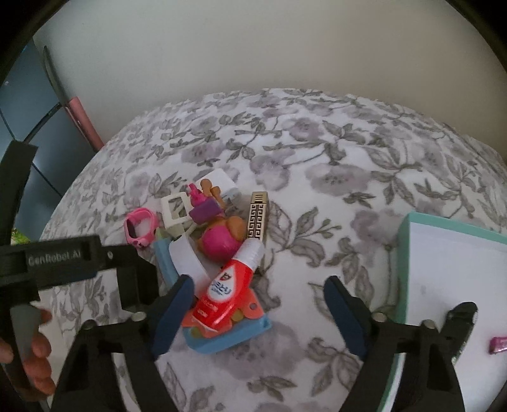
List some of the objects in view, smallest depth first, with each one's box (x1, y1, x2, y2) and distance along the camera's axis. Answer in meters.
red glue bottle: [192, 238, 264, 332]; 0.124 m
light blue plastic tray: [152, 238, 272, 354]; 0.129 m
small pink object: [201, 225, 242, 263]; 0.154 m
pink and orange toy: [188, 179, 247, 263]; 0.155 m
small pink object: [188, 183, 208, 207]; 0.164 m
pink toy watch: [124, 208, 159, 248]; 0.234 m

